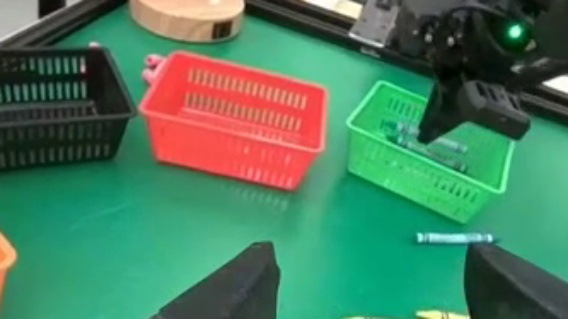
The z-distance from the camera to pixel (466, 127) is 579 millimetres.
The Euclidean distance from pixel (4, 190) to pixel (171, 214) measures 123 millimetres.
The distance from pixel (45, 101) to pixel (428, 9) is 344 millimetres.
Pixel (428, 9) has a depth from the camera of 458 millimetres.
